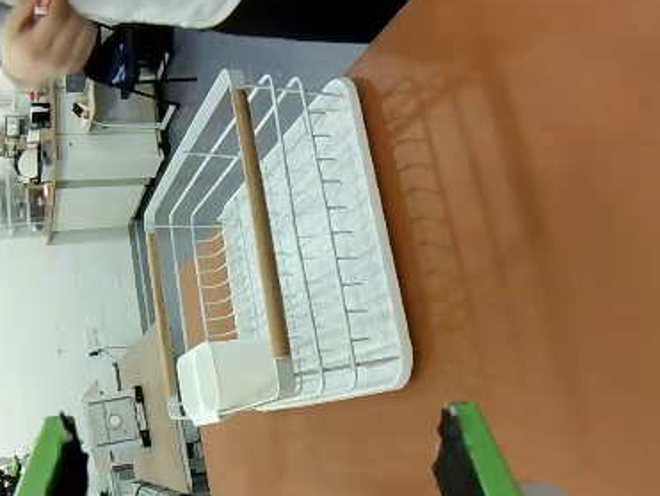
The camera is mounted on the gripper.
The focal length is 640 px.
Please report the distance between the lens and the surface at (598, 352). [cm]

39.6 centimeters.

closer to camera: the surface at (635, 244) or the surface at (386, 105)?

The surface at (635, 244).

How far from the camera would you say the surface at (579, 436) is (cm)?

40.9 centimeters.

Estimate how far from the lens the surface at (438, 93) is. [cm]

53.4 centimeters.

